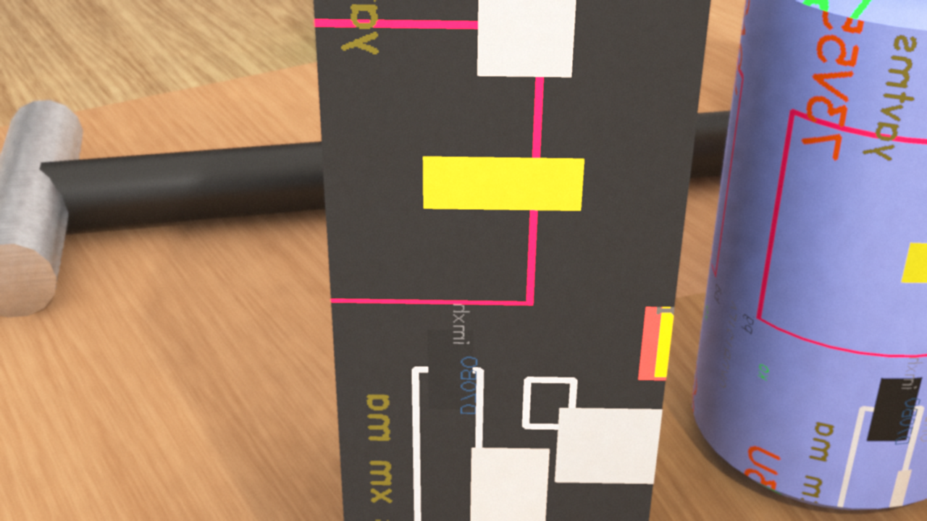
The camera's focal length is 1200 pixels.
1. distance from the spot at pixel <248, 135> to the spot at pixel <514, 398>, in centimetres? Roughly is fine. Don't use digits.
Thirty centimetres
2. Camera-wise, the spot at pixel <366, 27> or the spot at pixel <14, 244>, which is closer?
The spot at pixel <366, 27>
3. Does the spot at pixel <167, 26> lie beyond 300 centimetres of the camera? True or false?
False
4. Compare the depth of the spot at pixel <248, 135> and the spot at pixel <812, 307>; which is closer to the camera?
The spot at pixel <812, 307>
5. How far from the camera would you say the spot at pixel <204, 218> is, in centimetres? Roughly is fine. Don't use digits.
Forty-two centimetres
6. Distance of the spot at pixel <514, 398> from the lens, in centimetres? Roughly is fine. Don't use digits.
Twenty-two centimetres
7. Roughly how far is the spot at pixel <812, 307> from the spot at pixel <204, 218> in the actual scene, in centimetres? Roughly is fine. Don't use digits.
Twenty-three centimetres
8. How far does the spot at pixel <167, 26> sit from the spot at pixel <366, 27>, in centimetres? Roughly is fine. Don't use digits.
Two hundred twenty-five centimetres
